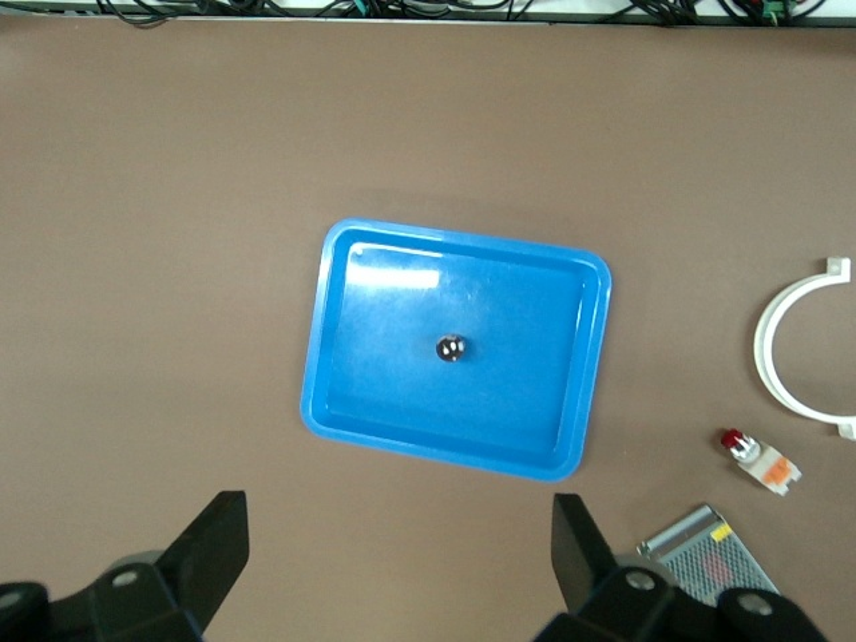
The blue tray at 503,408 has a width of 33.3 centimetres.
